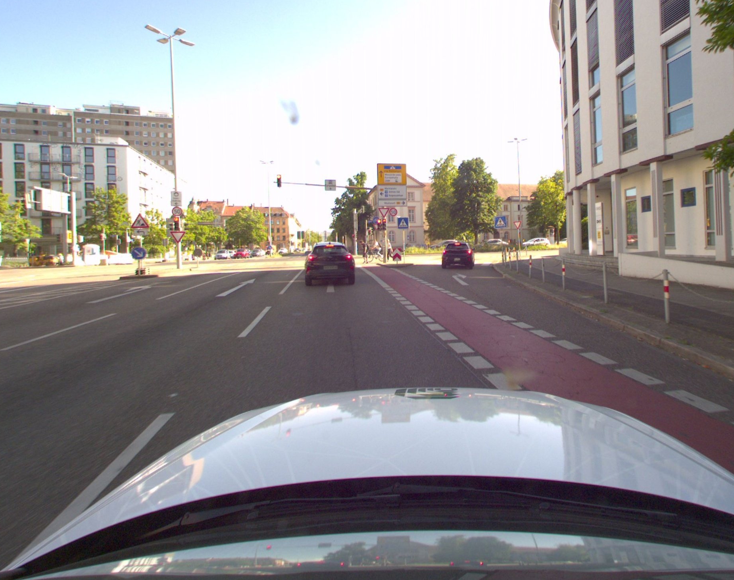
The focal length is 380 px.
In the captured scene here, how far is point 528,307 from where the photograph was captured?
8.77m

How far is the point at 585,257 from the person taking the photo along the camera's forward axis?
17860mm

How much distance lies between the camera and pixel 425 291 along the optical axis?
1159 centimetres

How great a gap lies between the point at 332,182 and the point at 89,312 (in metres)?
18.3

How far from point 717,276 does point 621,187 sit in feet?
30.6

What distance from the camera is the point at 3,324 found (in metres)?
8.88

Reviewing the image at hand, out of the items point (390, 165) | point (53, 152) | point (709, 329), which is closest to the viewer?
point (709, 329)

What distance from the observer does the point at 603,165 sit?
49.6ft

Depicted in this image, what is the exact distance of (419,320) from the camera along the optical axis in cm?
749

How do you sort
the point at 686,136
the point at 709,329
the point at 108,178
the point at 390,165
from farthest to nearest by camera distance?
the point at 108,178 > the point at 390,165 > the point at 686,136 > the point at 709,329

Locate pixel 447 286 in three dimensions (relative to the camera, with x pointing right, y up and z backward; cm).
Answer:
(285, 12, -1314)

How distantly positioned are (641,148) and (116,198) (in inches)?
2756

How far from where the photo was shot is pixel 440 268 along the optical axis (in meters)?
21.7

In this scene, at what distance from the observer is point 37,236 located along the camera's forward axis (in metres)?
58.8

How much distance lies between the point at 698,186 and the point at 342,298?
12909 mm

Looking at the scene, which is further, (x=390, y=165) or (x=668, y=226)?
(x=390, y=165)

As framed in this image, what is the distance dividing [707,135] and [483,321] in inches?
392

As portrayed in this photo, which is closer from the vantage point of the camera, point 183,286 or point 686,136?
point 686,136

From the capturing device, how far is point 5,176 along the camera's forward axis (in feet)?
208

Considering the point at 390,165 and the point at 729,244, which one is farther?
the point at 390,165

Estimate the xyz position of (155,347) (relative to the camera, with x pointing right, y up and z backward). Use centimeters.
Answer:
(-304, -79, -634)

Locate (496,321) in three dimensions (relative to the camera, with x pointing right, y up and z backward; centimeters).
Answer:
(254, -60, -731)

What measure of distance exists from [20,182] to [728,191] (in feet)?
272
